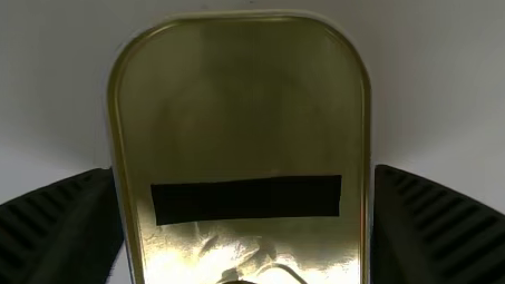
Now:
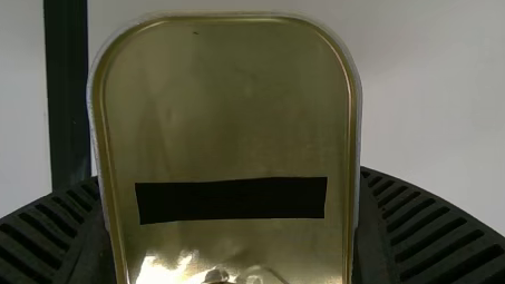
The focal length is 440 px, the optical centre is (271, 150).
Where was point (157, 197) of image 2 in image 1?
moved
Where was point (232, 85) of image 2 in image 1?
moved
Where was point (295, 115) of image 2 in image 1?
moved
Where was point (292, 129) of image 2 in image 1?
moved
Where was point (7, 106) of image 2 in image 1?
out of view
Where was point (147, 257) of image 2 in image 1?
moved
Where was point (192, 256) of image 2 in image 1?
moved
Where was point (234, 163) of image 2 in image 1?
moved
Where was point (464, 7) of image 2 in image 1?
out of view
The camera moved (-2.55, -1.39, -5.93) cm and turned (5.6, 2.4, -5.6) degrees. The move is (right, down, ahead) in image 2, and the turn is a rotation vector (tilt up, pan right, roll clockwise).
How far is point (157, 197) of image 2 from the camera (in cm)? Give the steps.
Same point in image 1: it moved, so can't triangulate
Estimated depth: about 9.2 cm
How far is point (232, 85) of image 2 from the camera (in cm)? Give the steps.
Same point in image 1: it moved, so can't triangulate
Estimated depth: about 8.8 cm
